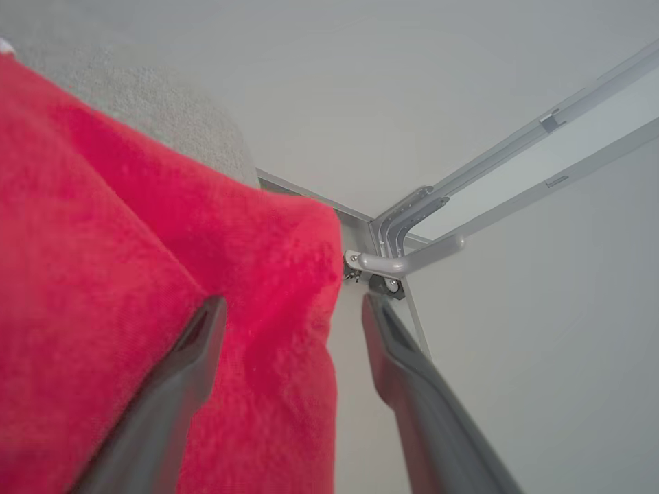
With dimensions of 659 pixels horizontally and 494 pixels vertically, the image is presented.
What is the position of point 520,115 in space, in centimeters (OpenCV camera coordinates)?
(30.8, -21.3, 60.1)

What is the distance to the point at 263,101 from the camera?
519 mm

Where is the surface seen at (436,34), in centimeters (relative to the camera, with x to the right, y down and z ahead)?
(13.6, -27.2, 47.0)

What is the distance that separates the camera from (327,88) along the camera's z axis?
1.684 ft

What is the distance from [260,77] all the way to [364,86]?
0.151 metres

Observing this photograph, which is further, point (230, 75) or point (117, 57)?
point (230, 75)

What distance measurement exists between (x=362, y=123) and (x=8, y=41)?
19.54 inches

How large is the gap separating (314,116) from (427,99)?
0.173 metres

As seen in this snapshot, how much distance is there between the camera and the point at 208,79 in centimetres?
47.4

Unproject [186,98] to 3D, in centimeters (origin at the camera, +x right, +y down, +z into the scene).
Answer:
(-9.1, -9.5, 21.4)

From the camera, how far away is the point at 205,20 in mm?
414

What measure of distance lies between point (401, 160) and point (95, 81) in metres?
0.570

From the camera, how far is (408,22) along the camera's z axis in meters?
0.452

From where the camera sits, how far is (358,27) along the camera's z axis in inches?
17.92

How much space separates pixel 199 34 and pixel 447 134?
0.419m

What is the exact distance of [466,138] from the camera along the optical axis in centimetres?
63.4

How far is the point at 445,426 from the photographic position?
0.064 m

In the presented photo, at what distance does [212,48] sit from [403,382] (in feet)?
1.625

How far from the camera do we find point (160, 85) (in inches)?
7.83

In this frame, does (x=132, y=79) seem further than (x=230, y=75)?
No
